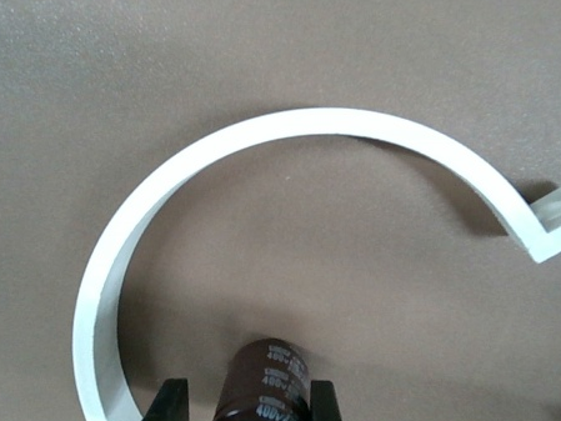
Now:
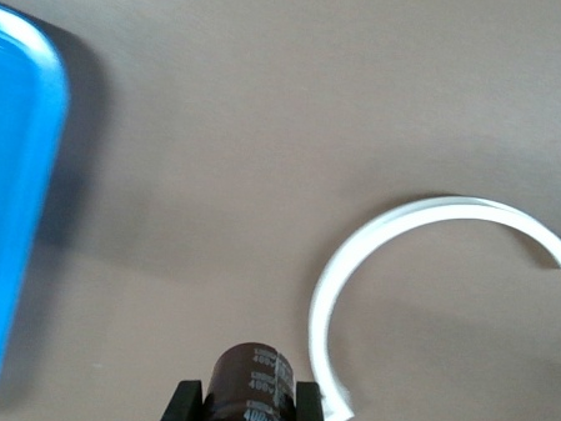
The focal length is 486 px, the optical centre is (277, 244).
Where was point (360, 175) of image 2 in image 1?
[155, 76]
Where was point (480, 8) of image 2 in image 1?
out of view
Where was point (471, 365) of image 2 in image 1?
[373, 402]
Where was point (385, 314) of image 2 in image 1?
[223, 320]
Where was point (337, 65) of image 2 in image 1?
out of view
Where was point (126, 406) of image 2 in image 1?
out of view
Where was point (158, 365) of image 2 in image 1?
out of view
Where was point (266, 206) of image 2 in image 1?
[3, 137]
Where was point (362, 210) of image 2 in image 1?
[166, 139]
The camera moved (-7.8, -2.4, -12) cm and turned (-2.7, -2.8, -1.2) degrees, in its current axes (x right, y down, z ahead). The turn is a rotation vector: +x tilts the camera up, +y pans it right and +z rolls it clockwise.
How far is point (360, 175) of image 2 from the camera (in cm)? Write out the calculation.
Match in image 1: (155, 76)
Lens distortion: small
Without the rotation = (155, 76) rotated by (2.7, 2.8, 1.2) degrees = (182, 50)
Shift in x = 182 - 360 = -178 px
Pixels from centre = 182 - 277 = -95 px
Depth = (focal length · move right - pixels from centre · move ahead) / shift = (486 · (-7.8) - (-95) · (-12)) / (-178) = (-3790.8 - 1140) / (-178) = -4930.8 / (-178) = 27.7 cm
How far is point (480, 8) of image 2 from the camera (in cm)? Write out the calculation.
Match in image 1: out of view, so can't triangulate
Estimated depth ≈ 24.8 cm
